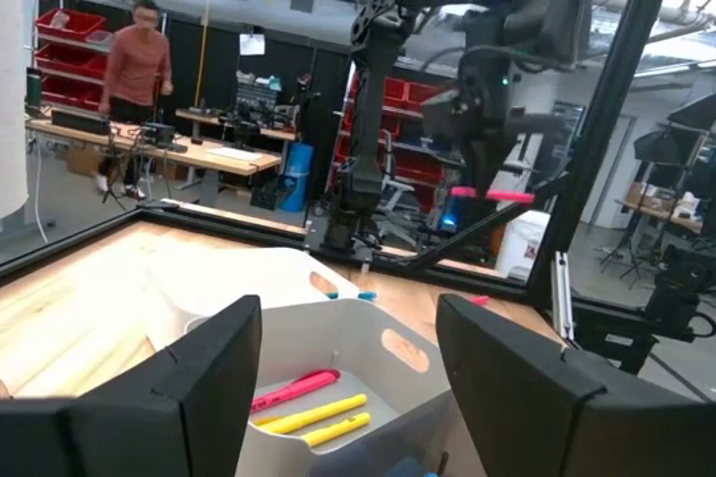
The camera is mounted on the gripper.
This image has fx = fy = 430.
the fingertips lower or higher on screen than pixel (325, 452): higher
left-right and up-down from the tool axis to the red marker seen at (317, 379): left by 0.8 centimetres and down by 20.4 centimetres
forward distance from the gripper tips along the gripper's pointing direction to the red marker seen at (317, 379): 24.0 centimetres
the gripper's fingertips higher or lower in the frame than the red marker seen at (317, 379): higher
